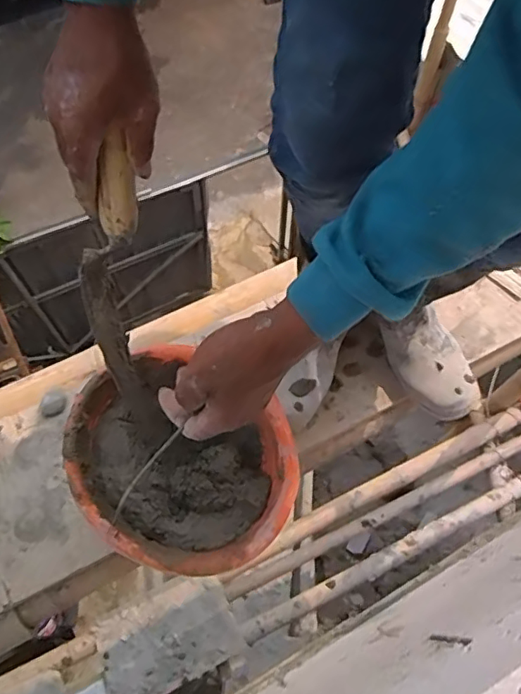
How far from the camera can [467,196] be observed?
0.30 m

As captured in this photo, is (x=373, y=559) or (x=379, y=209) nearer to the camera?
(x=379, y=209)

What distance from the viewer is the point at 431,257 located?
324mm

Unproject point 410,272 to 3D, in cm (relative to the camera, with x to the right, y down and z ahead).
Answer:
(8.9, -4.5, 32.7)

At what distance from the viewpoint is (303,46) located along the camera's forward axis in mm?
359

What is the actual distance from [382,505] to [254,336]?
2.13 meters

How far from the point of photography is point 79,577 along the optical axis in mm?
687

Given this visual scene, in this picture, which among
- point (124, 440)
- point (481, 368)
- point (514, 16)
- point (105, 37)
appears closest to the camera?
point (514, 16)

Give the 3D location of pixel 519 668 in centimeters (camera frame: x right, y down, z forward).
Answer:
(27.0, 33.4, 57.2)

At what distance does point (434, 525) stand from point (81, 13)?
2.32 m

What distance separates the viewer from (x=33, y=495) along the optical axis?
71.7 cm

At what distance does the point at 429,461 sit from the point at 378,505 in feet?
1.01

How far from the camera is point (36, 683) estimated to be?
1.98 m

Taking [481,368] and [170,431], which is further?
[481,368]

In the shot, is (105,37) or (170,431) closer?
(105,37)

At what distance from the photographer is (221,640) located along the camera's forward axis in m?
2.12

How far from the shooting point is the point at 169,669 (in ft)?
6.67

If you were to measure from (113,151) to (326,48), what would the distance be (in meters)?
0.18

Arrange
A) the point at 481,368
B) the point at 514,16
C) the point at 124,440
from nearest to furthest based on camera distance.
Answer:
the point at 514,16 < the point at 124,440 < the point at 481,368

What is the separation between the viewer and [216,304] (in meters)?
0.89

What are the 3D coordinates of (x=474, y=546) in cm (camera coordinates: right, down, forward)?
(60.2, 56.0, 154.5)

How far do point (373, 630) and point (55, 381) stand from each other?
3.130ft

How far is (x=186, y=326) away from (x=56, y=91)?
1.607 feet
